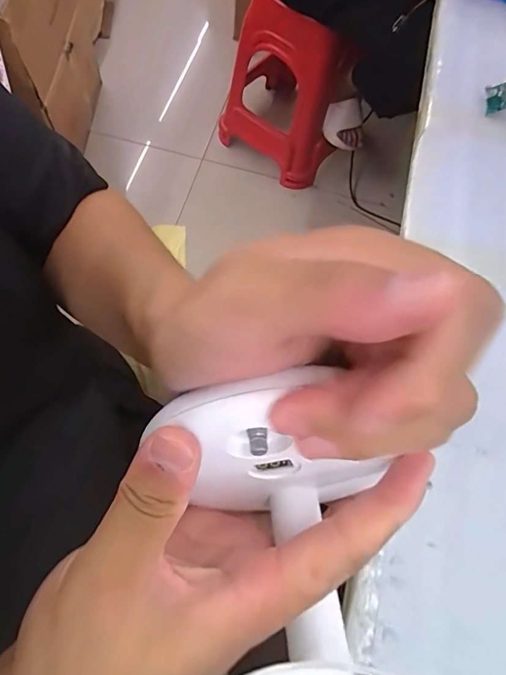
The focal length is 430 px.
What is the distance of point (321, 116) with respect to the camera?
1.359m

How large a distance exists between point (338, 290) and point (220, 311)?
0.109 feet

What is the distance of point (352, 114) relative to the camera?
3.991ft

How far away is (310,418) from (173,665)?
8.8 cm

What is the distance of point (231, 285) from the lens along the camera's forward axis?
115 millimetres

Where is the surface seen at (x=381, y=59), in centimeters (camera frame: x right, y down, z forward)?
(29.7, -65.0, 96.9)

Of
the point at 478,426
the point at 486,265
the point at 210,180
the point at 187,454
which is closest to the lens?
the point at 187,454

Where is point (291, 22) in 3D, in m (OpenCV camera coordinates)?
(0.093, -0.774, 1.003)

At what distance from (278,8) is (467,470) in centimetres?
113.1

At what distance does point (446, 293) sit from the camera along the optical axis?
0.304 ft

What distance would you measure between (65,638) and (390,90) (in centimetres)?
124.2

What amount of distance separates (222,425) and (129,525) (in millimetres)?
41

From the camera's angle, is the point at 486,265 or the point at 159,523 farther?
the point at 486,265

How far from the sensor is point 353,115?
1.216m

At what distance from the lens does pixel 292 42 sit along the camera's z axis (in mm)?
1047

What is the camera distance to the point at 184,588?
14.6 centimetres

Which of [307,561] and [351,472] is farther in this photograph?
[351,472]

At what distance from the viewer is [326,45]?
994 millimetres

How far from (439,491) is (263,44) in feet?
3.984

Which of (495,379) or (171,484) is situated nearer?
(171,484)

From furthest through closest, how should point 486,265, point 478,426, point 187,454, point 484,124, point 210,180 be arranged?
point 210,180 > point 484,124 > point 486,265 > point 478,426 > point 187,454

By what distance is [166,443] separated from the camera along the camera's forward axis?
0.136 metres

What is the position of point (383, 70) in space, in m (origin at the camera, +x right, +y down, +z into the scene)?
(0.312, -0.644, 1.001)
